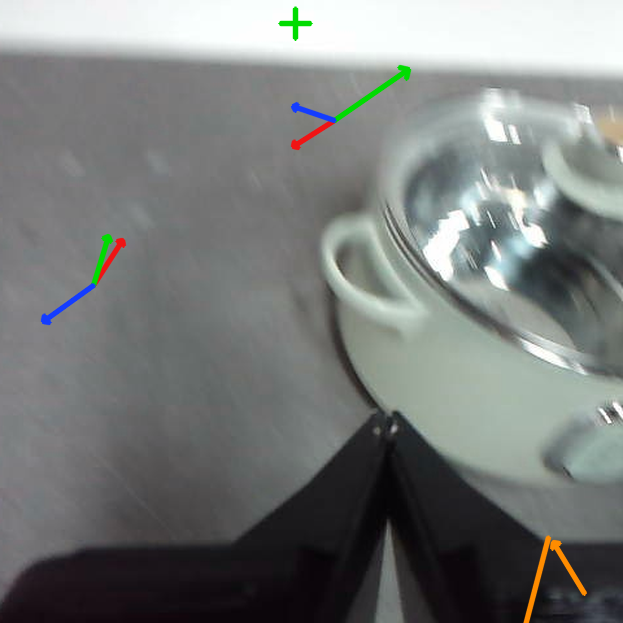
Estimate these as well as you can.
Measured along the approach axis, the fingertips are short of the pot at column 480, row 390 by 16.4 cm.
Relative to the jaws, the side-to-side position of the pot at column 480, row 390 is 4.8 cm to the right.
